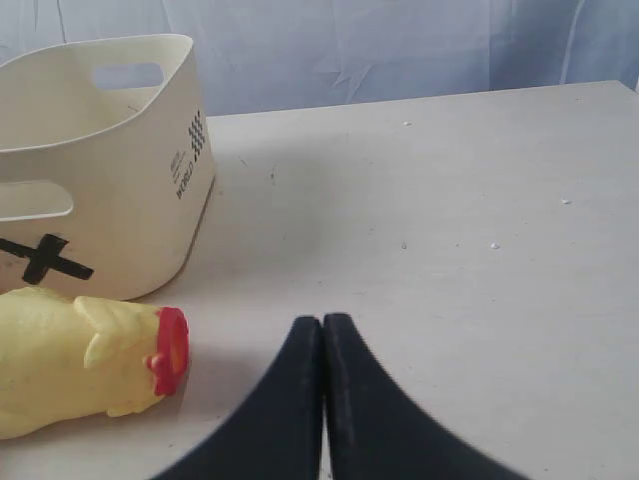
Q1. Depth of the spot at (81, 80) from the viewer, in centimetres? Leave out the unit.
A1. 50.0

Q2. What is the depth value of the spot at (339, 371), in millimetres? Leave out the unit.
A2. 89

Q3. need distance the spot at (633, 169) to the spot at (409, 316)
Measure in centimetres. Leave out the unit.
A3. 29.5

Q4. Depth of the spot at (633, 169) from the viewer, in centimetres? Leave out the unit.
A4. 47.7

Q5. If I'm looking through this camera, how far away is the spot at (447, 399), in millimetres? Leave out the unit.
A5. 292

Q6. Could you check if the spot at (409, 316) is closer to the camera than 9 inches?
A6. No.

